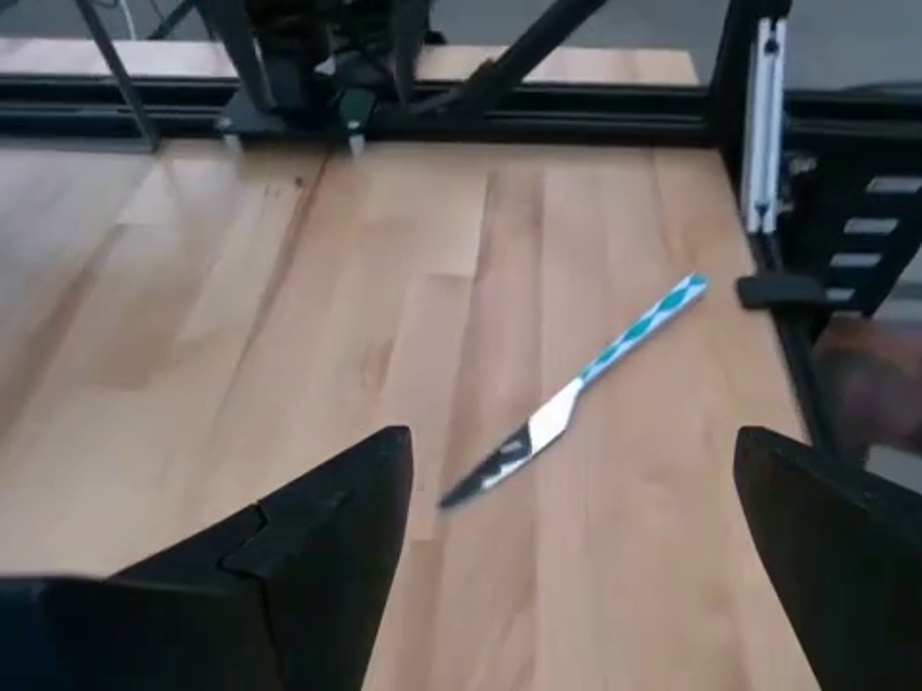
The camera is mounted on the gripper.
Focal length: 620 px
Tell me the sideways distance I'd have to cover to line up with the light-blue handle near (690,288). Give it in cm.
The lateral move that lines the hand up with the light-blue handle near (690,288) is 9.9 centimeters to the right.
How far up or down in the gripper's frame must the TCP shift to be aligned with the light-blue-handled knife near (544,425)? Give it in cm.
For the arm to point straight at the light-blue-handled knife near (544,425), its up/down shift in the tool frame is 10.3 centimeters down.
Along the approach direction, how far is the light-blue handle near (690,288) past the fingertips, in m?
Looking down the gripper's axis, the fingertips are behind the light-blue handle near (690,288) by 0.301 meters.
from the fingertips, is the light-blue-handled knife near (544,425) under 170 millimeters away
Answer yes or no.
No
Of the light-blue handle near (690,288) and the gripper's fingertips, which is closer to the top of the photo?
The light-blue handle near (690,288) is nearer the top of the photo than the gripper's fingertips.
